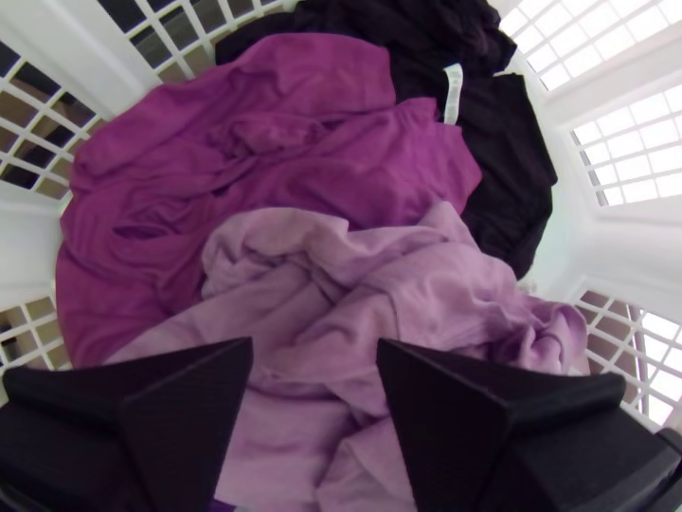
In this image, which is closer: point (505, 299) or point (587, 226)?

Depth-wise, of point (505, 299) and point (587, 226), the nearer is point (505, 299).

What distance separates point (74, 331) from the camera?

The camera is separated from point (74, 331) by 177mm.

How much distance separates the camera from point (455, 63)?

Relative to the camera, point (455, 63) sits at a depth of 208mm.

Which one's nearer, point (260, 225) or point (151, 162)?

Of point (260, 225) and point (151, 162), nearest the camera position is point (260, 225).

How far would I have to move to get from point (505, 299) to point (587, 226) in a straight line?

The straight-line distance between point (505, 299) and point (587, 226) is 164mm.

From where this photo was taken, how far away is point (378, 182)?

The range from the camera to point (378, 182) is 178mm.

